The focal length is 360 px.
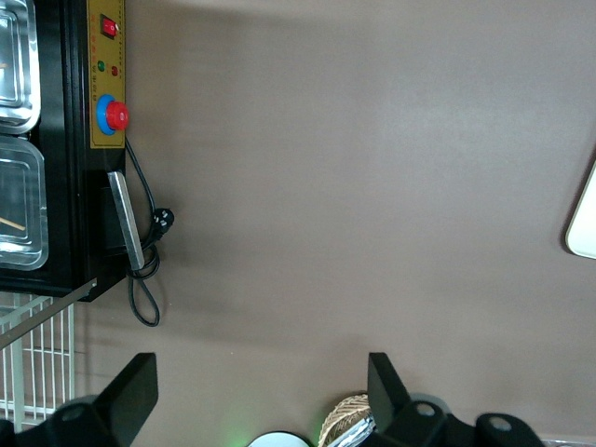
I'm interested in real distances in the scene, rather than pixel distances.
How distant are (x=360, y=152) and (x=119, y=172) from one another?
0.37m

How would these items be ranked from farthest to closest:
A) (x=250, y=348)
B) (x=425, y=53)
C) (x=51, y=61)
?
(x=250, y=348) > (x=425, y=53) > (x=51, y=61)

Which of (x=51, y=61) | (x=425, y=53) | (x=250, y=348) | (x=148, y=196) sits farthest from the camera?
(x=250, y=348)

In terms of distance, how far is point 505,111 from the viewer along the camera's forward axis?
0.56 metres

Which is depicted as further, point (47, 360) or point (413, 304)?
point (47, 360)

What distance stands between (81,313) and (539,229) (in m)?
0.83

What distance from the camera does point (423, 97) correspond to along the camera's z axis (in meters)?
0.56

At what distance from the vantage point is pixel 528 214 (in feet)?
1.95

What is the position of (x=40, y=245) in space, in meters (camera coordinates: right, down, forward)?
(-0.348, 0.023, 0.480)

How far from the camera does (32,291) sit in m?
0.50

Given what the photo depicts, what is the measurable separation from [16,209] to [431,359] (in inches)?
27.48

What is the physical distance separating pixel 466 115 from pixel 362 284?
31.9 cm

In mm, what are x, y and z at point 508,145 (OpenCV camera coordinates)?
(329, -131, 568)

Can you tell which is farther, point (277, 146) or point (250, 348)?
point (250, 348)

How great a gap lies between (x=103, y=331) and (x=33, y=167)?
35.1 cm

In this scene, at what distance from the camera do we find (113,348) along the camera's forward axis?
684 mm

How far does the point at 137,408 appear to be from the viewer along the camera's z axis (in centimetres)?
11.8

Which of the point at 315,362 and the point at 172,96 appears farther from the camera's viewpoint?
the point at 315,362

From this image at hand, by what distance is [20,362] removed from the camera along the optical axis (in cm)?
54.0

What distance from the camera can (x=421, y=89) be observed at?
1.815ft

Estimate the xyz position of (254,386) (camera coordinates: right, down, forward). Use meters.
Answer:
(-0.087, 0.300, 0.686)

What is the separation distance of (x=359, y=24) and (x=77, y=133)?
42.3 cm

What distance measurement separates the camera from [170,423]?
2.335 feet
